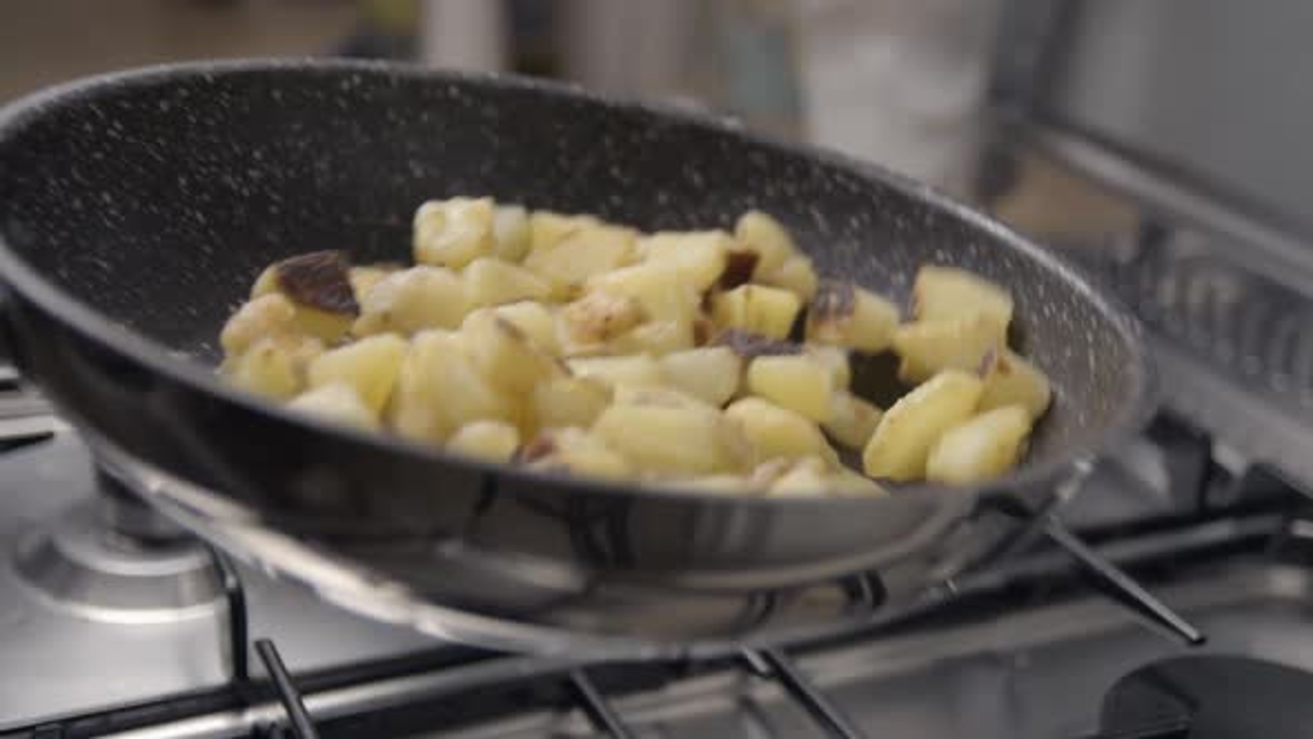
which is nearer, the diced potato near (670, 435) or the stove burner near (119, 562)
diced potato
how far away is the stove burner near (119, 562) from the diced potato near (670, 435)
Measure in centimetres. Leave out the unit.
21.4
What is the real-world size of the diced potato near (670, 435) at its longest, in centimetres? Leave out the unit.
3.2
